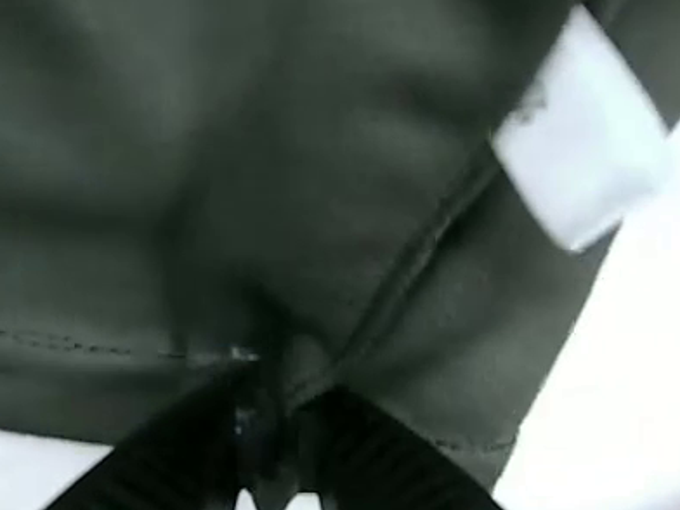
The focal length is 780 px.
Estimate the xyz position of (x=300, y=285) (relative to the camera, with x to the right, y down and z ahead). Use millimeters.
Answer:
(-6, 5, 123)

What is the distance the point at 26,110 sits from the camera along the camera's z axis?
0.355 feet

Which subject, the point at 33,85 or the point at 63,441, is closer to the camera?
the point at 33,85

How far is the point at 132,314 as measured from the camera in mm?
122

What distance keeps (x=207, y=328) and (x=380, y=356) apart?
2.9 centimetres

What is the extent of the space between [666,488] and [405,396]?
0.058 metres

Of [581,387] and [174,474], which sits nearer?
[174,474]

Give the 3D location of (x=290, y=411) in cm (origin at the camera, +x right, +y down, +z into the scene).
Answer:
(-0.8, 2.6, 12.8)

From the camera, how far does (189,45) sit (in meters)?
0.108

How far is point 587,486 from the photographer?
5.81 inches

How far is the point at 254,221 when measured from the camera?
0.118m

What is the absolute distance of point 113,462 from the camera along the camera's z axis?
104mm

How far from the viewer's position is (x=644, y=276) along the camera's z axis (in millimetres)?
131

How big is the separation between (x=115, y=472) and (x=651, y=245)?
0.295ft

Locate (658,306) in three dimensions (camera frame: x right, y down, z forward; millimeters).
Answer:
(54, 9, 134)

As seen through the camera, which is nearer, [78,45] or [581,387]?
[78,45]

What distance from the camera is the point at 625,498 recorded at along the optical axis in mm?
150

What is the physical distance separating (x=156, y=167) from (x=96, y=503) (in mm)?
47

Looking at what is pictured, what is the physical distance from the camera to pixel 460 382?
13.1 centimetres

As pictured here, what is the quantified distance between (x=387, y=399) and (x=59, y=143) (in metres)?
0.066

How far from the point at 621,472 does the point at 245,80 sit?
0.327ft
